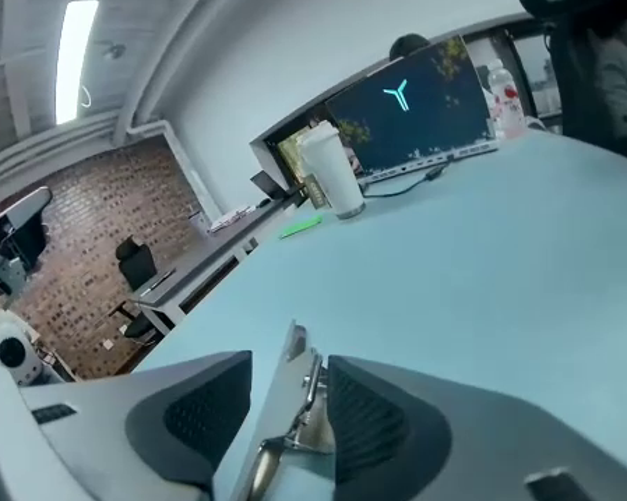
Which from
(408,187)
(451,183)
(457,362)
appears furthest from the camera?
(408,187)

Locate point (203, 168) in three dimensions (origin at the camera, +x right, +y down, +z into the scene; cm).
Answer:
(-136.2, -103.4, 229.6)

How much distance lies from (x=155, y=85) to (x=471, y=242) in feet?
8.60

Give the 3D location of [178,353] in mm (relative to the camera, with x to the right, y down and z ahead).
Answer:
(-205, 161, 265)

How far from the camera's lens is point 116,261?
1.70 metres

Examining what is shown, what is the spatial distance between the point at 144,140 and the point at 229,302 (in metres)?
3.04

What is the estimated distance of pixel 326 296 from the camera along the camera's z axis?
24.1 cm

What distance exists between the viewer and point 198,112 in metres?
1.90

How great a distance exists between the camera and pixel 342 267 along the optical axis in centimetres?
27.7

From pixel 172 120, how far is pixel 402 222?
3.02m

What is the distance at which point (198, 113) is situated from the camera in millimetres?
1910

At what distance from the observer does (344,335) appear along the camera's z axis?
0.18m

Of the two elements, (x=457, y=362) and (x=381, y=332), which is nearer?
(x=457, y=362)

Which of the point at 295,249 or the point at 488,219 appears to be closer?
the point at 488,219

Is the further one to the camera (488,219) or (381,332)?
(488,219)

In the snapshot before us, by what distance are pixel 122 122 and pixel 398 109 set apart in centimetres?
272.2

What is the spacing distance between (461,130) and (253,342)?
0.55 metres

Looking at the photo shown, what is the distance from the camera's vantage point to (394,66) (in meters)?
0.34

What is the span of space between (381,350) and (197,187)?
2697mm

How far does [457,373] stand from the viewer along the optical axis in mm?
108

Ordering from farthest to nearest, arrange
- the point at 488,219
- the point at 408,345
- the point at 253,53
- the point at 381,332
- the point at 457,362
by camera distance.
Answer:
1. the point at 253,53
2. the point at 488,219
3. the point at 381,332
4. the point at 408,345
5. the point at 457,362

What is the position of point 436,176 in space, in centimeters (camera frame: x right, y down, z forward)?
(24.9, -14.7, 38.3)

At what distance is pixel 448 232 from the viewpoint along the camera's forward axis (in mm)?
228
